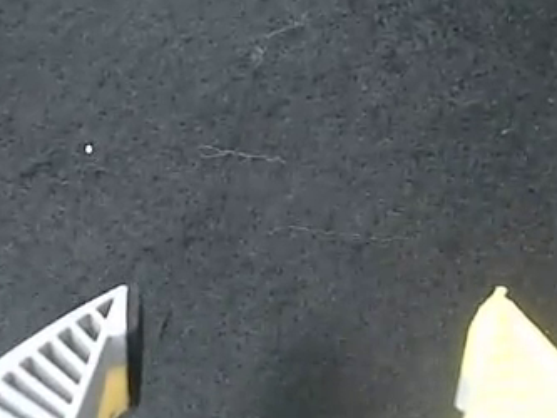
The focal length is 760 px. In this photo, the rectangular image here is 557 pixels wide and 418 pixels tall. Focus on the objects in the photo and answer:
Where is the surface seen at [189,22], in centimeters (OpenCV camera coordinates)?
(-2.4, -5.0, 20.1)

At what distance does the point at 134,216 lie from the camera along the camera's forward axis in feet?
0.60

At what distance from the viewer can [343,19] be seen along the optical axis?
0.20 m

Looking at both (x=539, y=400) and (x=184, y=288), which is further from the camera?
(x=184, y=288)

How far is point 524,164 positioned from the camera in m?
0.19

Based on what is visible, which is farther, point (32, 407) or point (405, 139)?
point (405, 139)

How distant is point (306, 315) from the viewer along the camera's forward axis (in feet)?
0.58

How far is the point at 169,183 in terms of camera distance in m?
0.19

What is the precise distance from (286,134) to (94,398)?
104mm

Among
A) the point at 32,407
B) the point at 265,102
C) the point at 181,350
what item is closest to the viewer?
the point at 32,407

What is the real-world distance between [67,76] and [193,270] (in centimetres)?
6.3

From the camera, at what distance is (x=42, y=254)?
0.586 ft

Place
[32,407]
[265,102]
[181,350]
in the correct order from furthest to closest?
[265,102], [181,350], [32,407]

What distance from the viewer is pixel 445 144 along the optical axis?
0.19m

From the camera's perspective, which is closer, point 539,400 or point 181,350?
point 539,400

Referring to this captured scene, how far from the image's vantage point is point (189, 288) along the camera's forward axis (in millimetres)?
178

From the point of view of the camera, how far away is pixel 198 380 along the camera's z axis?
0.561 ft

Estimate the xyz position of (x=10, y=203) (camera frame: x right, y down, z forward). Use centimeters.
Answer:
(-6.6, -0.1, 18.3)

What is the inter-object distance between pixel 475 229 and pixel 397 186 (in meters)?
0.02

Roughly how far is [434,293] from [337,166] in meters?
0.04

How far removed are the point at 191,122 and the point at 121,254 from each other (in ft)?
0.13

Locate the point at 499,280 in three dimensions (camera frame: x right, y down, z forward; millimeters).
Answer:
(49, 16, 182)

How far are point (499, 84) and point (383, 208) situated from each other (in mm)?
44
